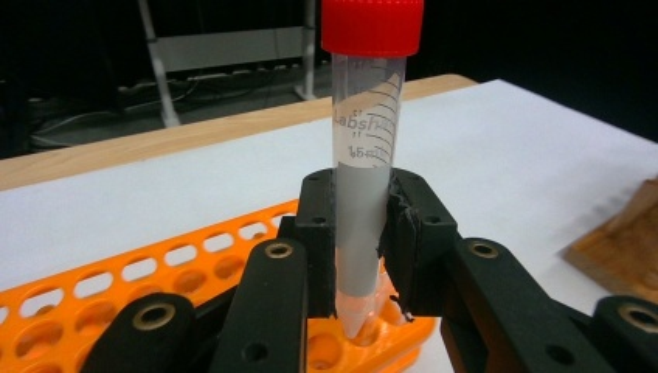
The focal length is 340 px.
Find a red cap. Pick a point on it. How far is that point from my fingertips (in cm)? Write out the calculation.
Where the fingertips would meet: pixel (357, 209), depth: about 11.4 cm
Red cap: pixel (371, 27), depth: about 6.0 cm
Ahead = object depth - fingertip depth = 6.0 - 11.4 = -5.4 cm
Right of the fingertips: about -0.2 cm
Down from the fingertips: about -3.6 cm
Total distance = sqrt(ahead^2 + right^2 + down^2) = sqrt((-5.4)^2 + (-0.2)^2 + (-3.6)^2) = 6.5 cm
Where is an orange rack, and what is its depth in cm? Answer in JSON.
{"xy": [58, 311], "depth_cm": 16.7}
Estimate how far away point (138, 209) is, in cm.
29.5
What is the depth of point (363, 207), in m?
0.08
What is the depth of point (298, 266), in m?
0.06
